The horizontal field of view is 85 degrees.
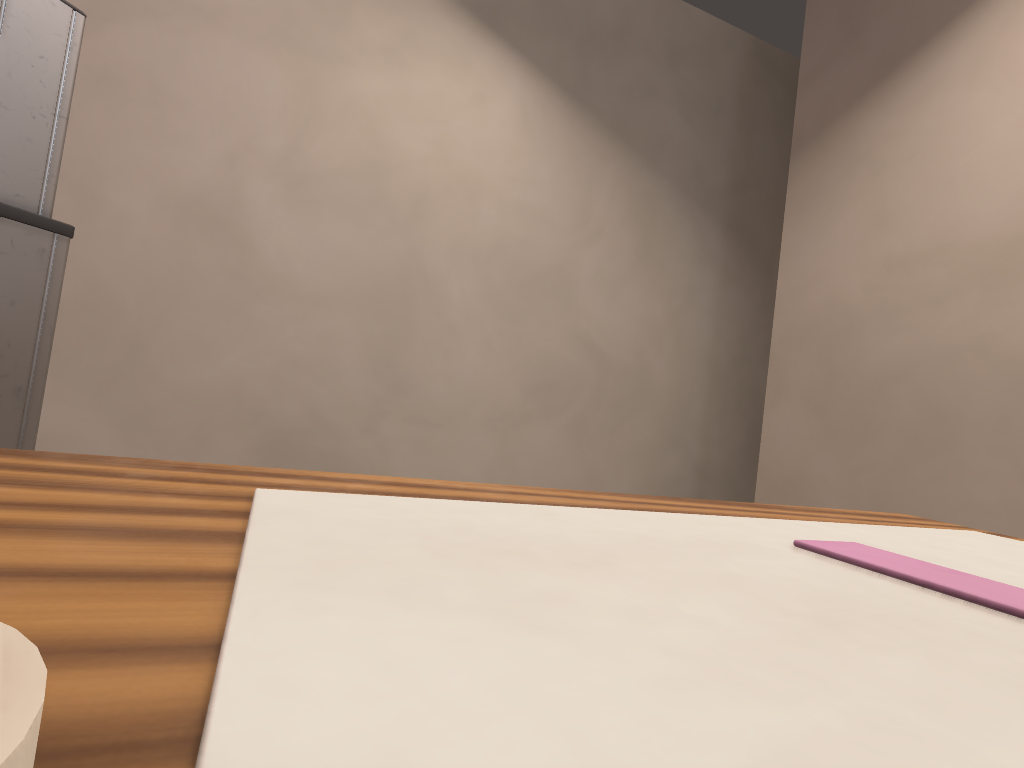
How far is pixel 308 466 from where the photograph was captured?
1735 mm

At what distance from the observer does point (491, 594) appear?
0.651ft

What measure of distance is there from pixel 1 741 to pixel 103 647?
93 mm

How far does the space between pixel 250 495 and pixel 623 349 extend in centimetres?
194.6

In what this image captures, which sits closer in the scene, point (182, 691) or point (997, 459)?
point (182, 691)

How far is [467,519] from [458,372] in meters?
1.61

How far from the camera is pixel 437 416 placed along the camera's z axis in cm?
189.2

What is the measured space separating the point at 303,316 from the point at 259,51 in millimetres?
796

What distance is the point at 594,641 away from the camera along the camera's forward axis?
0.550 ft

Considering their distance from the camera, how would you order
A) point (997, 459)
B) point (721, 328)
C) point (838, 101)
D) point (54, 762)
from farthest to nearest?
point (721, 328) > point (838, 101) > point (997, 459) > point (54, 762)

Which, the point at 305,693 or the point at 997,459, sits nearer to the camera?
the point at 305,693

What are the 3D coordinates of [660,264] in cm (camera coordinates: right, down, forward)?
(59.2, -47.7, 224.1)

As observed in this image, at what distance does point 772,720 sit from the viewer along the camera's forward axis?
0.438ft

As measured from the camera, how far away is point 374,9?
180.8 cm

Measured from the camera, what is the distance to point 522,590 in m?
0.21

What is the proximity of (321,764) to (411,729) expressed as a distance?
19 mm

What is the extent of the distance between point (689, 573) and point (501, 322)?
1747 mm

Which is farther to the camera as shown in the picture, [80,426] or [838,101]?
[838,101]

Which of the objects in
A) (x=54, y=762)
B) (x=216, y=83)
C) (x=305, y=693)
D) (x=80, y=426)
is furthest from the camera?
(x=216, y=83)

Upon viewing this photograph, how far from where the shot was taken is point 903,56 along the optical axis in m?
1.69

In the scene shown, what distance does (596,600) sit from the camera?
0.21 m

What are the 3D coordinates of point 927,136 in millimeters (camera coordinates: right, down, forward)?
(1175, -700, 1589)

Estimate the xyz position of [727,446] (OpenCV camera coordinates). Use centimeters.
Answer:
(91.2, 26.4, 237.6)
